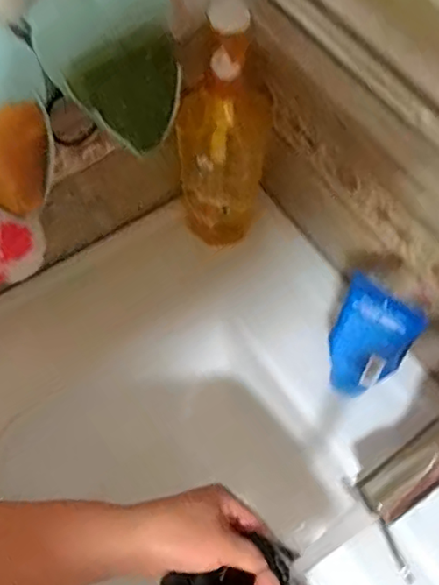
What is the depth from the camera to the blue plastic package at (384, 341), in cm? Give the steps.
Edge pixels: (393, 294), (334, 389)
Real size across the view ≈ 9.9 cm
Apparent size = √((393 − 334)² + (389 − 294)²) = 112 px
Focal length ≈ 570 px
Distance from the camera = focal length × real size ÷ apparent size = 570 × 9.9 ÷ 112 = 50.4 cm
